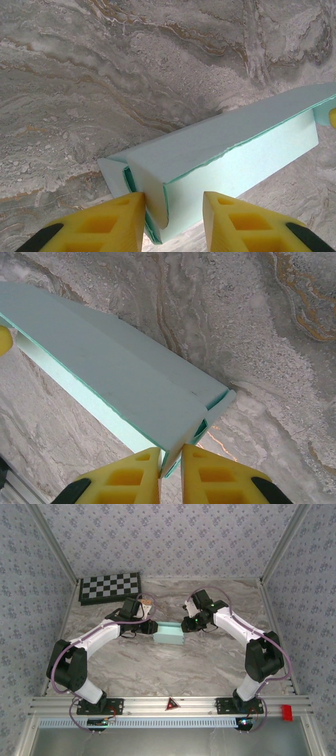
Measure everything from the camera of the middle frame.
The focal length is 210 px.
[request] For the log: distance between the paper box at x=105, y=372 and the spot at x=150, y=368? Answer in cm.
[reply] Approx. 3.1 centimeters.
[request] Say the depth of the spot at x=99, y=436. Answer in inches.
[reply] Approx. 10.5 inches.
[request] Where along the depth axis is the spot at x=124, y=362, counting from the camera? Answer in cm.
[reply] Approx. 12.4 centimeters.
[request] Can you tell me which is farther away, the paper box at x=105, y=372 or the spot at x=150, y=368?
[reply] The spot at x=150, y=368.
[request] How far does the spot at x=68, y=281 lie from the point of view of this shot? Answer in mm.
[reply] Approx. 263 millimeters.
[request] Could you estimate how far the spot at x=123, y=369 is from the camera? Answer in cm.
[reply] Approx. 11.8 centimeters.
